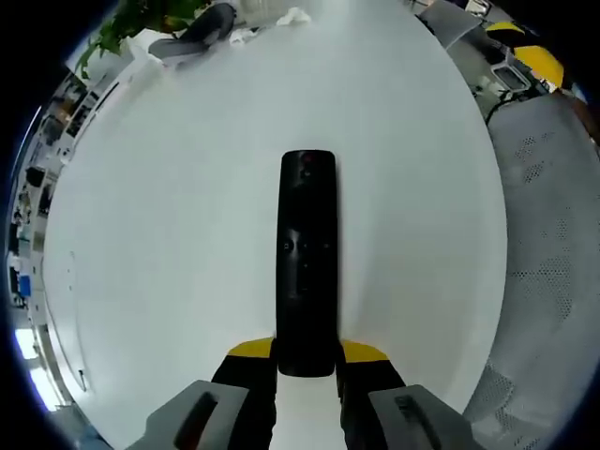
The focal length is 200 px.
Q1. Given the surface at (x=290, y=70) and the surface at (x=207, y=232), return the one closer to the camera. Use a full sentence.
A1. In the comparison between the surface at (x=290, y=70) and the surface at (x=207, y=232), the closer to the camera is the surface at (x=207, y=232).

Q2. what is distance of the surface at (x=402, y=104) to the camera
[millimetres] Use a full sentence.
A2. From the look of it, the surface at (x=402, y=104) is 147mm from the camera.

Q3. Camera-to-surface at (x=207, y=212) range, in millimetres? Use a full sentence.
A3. From the look of it, the surface at (x=207, y=212) is 139mm from the camera.

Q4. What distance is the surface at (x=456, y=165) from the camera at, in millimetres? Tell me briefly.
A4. The surface at (x=456, y=165) lies at roughly 137mm from the camera.

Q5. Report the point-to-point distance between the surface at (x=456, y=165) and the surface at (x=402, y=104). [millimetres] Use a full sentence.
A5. The vector from the surface at (x=456, y=165) to the surface at (x=402, y=104) has a length of 80mm.

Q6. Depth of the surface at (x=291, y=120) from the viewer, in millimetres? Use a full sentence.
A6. The range from the camera to the surface at (x=291, y=120) is 147mm.

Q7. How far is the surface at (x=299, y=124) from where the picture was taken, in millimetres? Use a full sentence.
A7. Seen from the camera, the surface at (x=299, y=124) lies at a depth of 146mm.

